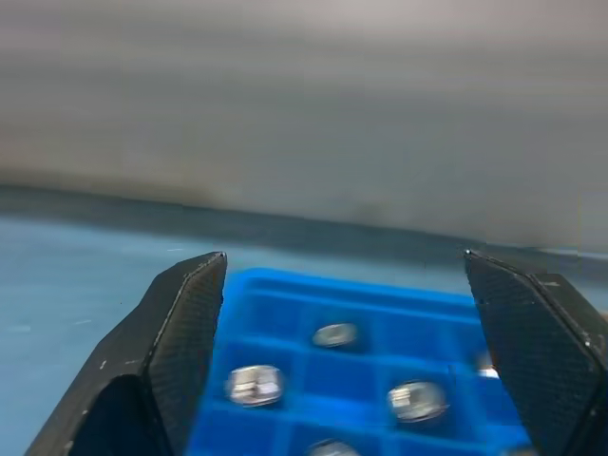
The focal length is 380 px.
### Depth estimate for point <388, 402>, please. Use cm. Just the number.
21.8

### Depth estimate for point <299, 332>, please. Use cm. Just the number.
28.1

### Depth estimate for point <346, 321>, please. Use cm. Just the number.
28.9

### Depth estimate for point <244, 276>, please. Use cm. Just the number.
29.9

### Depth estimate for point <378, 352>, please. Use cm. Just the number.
27.1

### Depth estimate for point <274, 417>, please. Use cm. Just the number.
19.3

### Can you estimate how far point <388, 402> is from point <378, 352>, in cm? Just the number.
5.4

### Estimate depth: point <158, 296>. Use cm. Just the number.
7.3

